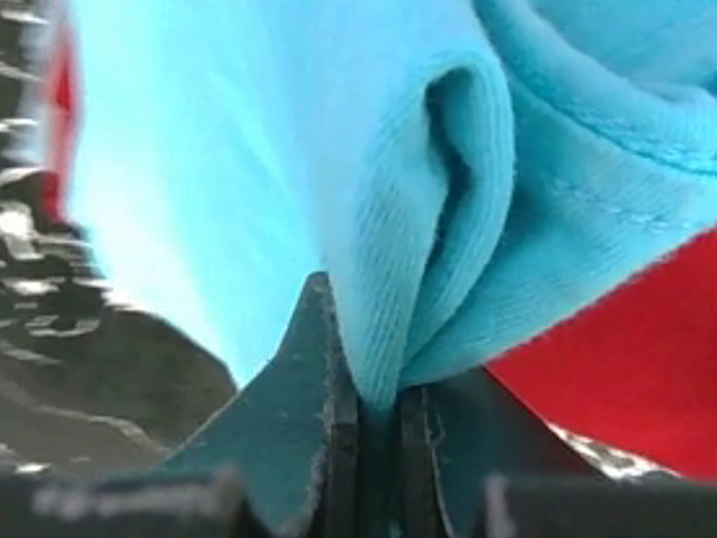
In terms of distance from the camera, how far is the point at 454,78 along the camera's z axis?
9.7 cm

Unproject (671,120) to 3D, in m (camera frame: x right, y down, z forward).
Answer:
(0.033, -0.016, 0.105)

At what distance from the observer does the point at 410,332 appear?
0.362 feet

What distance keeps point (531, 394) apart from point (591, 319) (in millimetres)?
32

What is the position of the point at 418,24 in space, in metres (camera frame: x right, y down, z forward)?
(0.006, -0.023, 0.095)

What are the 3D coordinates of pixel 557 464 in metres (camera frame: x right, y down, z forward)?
(0.017, 0.016, 0.085)

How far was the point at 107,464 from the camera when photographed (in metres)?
0.425

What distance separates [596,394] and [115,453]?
20.5cm

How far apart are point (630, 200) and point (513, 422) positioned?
30 millimetres

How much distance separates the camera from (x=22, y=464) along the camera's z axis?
432mm

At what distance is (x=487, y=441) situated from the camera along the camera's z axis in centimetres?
8.9

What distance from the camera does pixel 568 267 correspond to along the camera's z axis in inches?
4.43

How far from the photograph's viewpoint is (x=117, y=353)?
39.8 centimetres

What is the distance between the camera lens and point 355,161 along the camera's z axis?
99 millimetres

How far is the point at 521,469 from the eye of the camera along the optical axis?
3.29 inches
